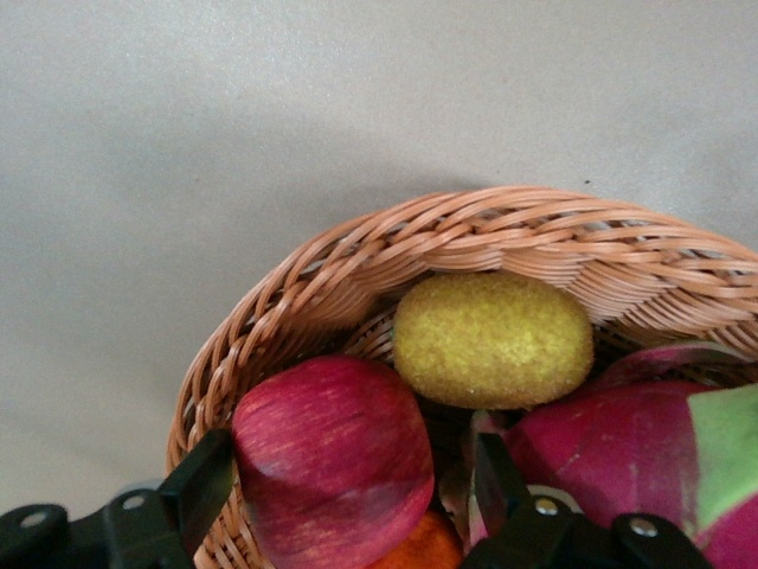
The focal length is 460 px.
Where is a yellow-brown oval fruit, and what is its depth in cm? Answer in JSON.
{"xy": [494, 340], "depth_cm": 13.9}
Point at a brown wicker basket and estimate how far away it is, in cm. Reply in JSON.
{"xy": [499, 225], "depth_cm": 13.6}
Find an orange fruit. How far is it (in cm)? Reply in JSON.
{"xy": [416, 550], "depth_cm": 17.0}
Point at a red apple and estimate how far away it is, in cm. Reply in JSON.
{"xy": [333, 458], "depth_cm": 13.5}
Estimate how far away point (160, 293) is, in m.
0.228
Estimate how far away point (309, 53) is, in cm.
19.3
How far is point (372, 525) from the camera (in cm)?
13.7
